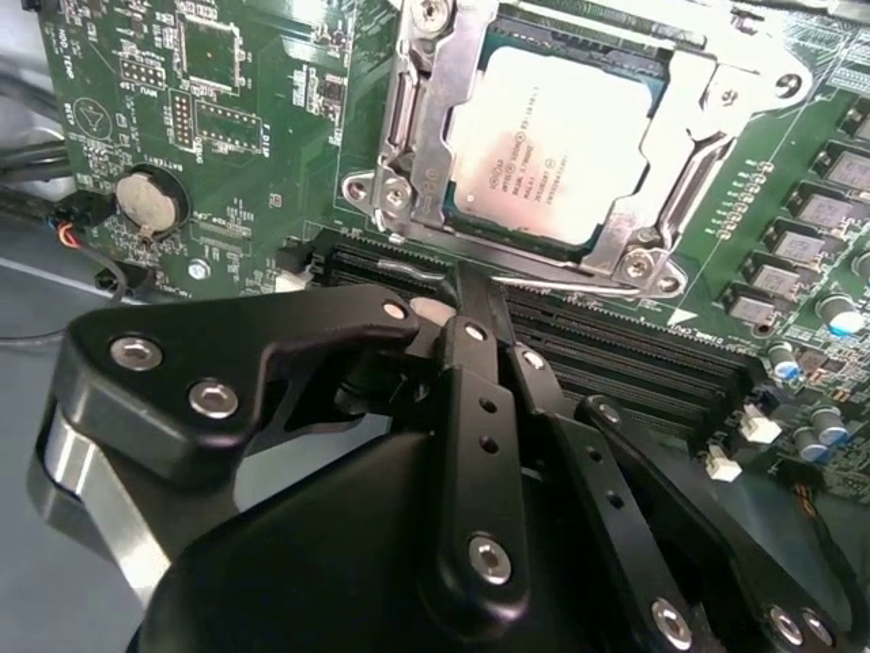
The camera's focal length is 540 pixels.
<question>Is the coin battery at column 151, row 203 closer to the image's left edge than to its right edge?
A. yes
B. no</question>
<answer>A</answer>
<question>If this shot were printed on clear film and looked at from the front, would the coin battery at column 151, row 203 appear on the left or right of the cpu?
A. left
B. right</question>
<answer>A</answer>
